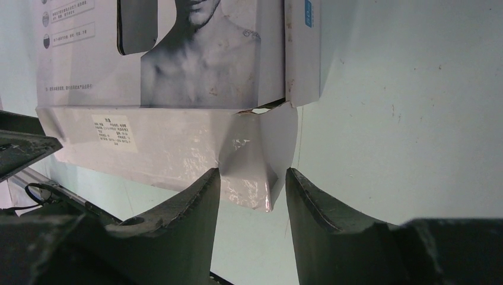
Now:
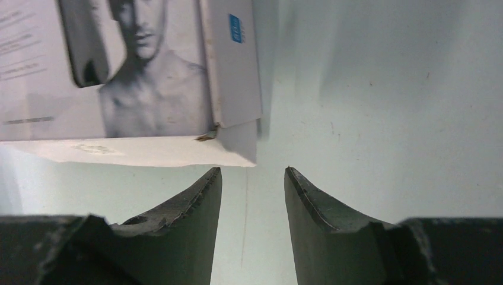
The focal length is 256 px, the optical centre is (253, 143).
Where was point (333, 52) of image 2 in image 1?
[402, 35]
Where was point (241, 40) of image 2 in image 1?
[311, 24]
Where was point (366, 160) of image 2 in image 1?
[425, 143]
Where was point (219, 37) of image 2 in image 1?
[298, 18]
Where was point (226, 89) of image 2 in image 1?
[299, 69]
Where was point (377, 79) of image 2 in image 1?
[447, 63]
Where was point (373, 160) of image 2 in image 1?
[433, 143]
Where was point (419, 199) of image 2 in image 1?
[479, 184]
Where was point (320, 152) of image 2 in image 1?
[377, 133]
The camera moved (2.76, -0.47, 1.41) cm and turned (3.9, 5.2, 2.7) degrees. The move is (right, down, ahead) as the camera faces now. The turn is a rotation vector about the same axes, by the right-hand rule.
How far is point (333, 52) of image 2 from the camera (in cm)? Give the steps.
Match in image 1: (402, 35)
Lens distortion: small
Without the rotation = (402, 35) rotated by (-3.9, -5.2, -2.7) degrees = (365, 53)
Parallax in x = 365 - 333 = 32 px
Pixels from centre = 365 - 253 = 112 px
Depth = (focal length * move right - pixels from centre * move ahead) / parallax = (256 * 2.76 - 112 * 1.41) / 32 = (706.56 - 157.92) / 32 = 548.64 / 32 = 17.1 cm
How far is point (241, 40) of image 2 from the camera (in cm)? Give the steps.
Match in image 1: (311, 24)
Lens distortion: small
Without the rotation = (311, 24) rotated by (-3.9, -5.2, -2.7) degrees = (281, 44)
Parallax in x = 281 - 241 = 40 px
Pixels from centre = 281 - 253 = 28 px
Depth = (focal length * move right - pixels from centre * move ahead) / parallax = (256 * 2.76 - 28 * 1.41) / 40 = (706.56 - 39.48) / 40 = 667.08 / 40 = 16.7 cm
